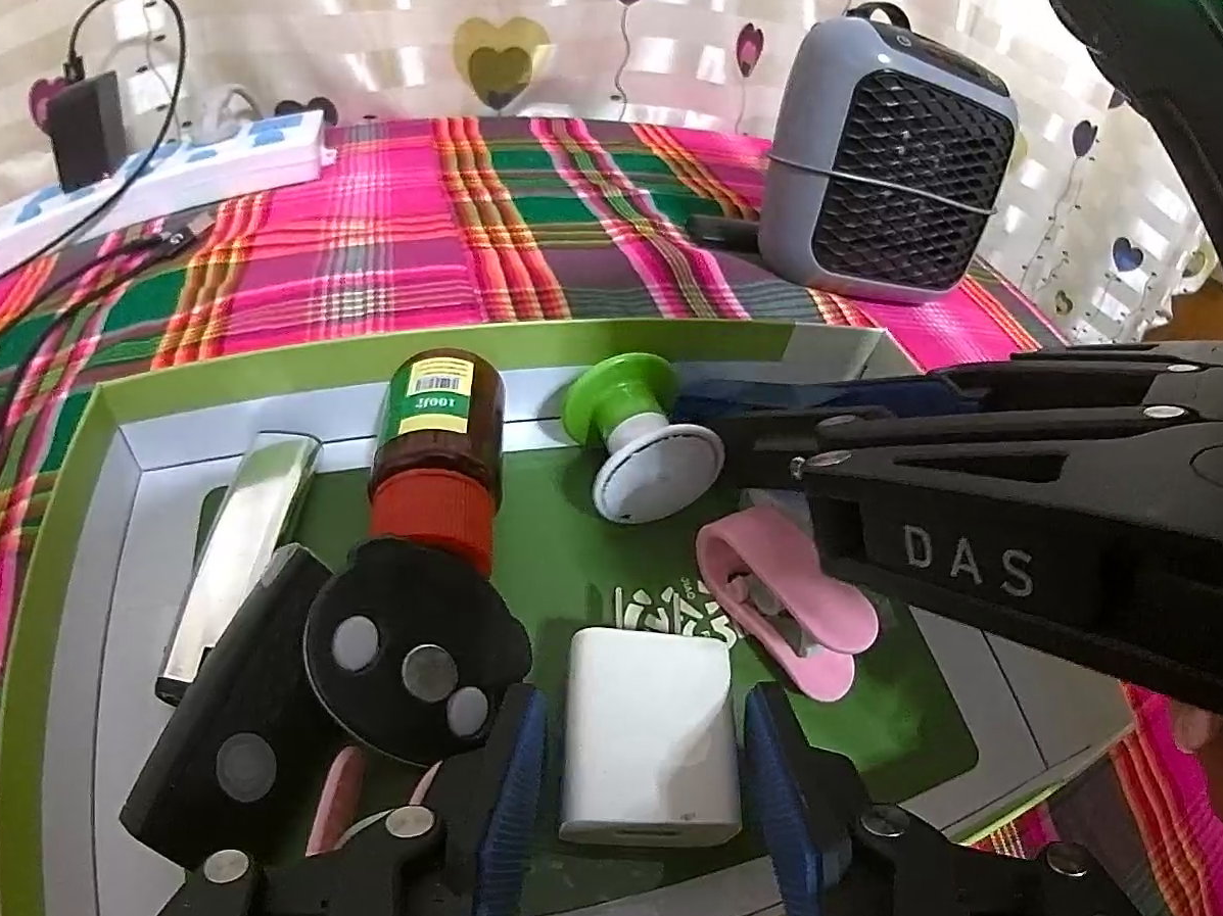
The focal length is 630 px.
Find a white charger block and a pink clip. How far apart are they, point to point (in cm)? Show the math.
White charger block: at (649, 773), depth ~ 10.5 cm
Pink clip: at (756, 561), depth ~ 13.6 cm
Gap in the image plane ~ 4.4 cm
Depth gap = 13.6 - 10.5 = 3.1 cm
Straight-line distance = sqrt(gap in the image plane**2 + depth gap**2) = sqrt(4.4**2 + 3.1**2) = 5.4 cm
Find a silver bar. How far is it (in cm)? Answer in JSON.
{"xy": [263, 501], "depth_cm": 13.4}
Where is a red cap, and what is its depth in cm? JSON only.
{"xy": [427, 505], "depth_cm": 12.1}
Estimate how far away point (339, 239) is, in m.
0.233
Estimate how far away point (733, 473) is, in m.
0.153
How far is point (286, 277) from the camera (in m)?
0.209
